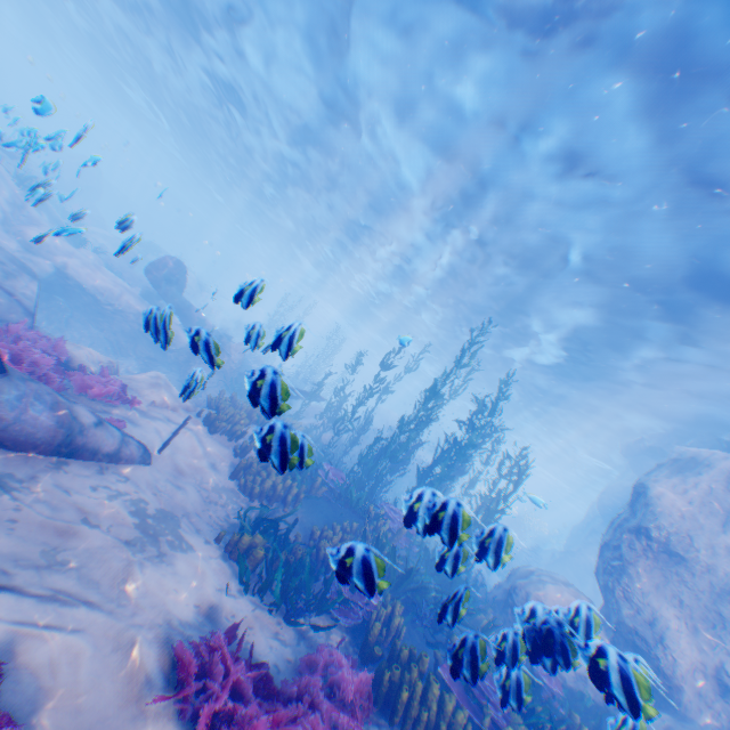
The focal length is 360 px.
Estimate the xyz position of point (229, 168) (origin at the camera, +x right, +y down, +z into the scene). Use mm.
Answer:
(-12024, -17503, 32469)

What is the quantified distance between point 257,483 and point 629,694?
804cm

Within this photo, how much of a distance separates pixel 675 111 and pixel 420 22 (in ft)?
22.4

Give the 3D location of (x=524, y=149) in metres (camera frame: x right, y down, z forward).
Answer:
(4.85, -6.56, 11.13)

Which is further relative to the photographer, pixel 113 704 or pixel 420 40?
pixel 420 40

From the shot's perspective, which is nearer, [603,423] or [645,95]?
[645,95]

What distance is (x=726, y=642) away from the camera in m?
9.37

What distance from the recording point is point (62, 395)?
6.07 metres

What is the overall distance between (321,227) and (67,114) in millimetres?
86610

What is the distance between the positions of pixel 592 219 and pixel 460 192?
5152mm

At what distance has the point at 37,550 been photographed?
167 inches

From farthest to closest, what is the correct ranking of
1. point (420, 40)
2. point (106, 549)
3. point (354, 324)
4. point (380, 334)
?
point (354, 324) > point (380, 334) > point (420, 40) > point (106, 549)

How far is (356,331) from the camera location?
5984 centimetres

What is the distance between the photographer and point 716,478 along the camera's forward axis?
11.7 metres

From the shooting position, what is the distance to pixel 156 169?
59062 millimetres

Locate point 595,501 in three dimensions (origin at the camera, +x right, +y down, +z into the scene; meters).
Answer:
(15.97, 9.42, 25.23)

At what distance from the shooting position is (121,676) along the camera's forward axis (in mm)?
3660

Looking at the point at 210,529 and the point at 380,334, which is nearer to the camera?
the point at 210,529

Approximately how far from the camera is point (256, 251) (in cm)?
6078

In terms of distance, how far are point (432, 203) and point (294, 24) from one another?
8.21 m

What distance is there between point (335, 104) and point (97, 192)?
122 feet

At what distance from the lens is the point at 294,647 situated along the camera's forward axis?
5.82 metres

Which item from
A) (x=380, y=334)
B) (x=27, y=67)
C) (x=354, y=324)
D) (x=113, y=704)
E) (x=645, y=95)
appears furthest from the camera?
(x=27, y=67)
